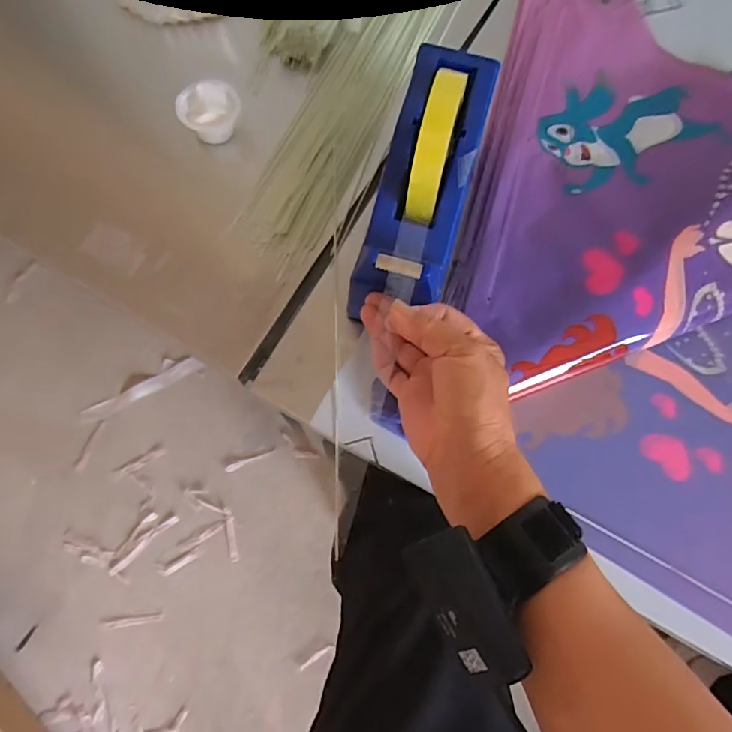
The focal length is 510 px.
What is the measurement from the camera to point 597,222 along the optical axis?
430 millimetres

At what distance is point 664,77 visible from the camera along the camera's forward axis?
19.15 inches

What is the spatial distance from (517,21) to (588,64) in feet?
0.277

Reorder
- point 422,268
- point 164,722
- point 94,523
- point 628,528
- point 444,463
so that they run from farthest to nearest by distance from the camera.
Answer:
point 94,523 > point 164,722 > point 628,528 > point 422,268 > point 444,463

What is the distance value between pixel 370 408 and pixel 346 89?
0.308m

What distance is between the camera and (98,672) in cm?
74.7

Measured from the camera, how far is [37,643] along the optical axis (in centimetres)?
75.7

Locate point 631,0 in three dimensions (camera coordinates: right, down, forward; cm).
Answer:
(27.4, -37.7, 52.7)

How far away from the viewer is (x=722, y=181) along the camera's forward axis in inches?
16.97

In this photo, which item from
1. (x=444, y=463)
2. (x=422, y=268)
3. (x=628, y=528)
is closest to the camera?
(x=444, y=463)

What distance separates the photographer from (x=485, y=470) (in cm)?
27.6

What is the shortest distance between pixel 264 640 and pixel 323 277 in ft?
1.944

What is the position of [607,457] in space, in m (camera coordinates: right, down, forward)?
(0.193, 0.073, 0.408)

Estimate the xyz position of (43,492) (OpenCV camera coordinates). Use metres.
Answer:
(-0.505, 0.198, 0.798)

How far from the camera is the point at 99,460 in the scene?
83.5 centimetres

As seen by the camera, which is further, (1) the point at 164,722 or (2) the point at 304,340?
(1) the point at 164,722

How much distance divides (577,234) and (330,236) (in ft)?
0.689

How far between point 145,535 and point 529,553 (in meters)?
0.718

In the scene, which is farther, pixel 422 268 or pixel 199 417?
pixel 199 417

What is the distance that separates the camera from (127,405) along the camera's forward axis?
853mm

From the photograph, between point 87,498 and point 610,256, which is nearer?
point 610,256

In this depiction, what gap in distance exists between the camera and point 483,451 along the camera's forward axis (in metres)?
0.278

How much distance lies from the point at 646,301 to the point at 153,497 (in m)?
0.757
